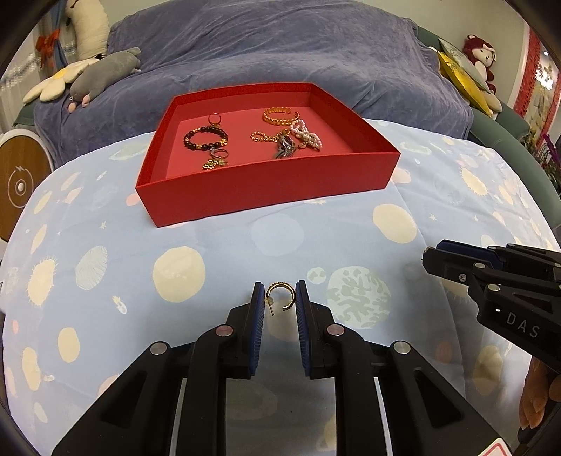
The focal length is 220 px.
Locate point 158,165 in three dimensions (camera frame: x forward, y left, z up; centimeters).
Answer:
(19.3, 12.9, 7.4)

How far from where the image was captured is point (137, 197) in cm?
19.8

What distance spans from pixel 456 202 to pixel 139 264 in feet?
1.20

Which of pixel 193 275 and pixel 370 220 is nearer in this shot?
pixel 193 275

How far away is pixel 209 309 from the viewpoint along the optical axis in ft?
0.45

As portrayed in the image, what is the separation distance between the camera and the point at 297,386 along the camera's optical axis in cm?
11.1

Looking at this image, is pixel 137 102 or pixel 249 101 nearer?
pixel 249 101

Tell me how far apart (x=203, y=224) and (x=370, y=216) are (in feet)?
0.50

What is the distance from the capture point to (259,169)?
6.24 inches

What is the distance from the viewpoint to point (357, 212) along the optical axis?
0.648 feet

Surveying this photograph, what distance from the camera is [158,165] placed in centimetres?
19.2

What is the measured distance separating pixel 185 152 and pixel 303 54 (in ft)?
2.88

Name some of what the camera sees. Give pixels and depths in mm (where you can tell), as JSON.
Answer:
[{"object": "gold hoop earring", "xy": [281, 298]}, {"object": "blue-covered sofa", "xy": [281, 63], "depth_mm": 615}, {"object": "red tray", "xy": [267, 189], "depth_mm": 178}, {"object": "dark bead bracelet", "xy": [205, 138]}]

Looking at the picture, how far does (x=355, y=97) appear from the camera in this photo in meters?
0.67

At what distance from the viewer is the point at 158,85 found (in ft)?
1.82

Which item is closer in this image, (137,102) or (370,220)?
(370,220)

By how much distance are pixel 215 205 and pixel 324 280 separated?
106 mm

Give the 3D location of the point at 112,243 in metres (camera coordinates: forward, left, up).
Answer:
(0.163, 0.164, -0.007)
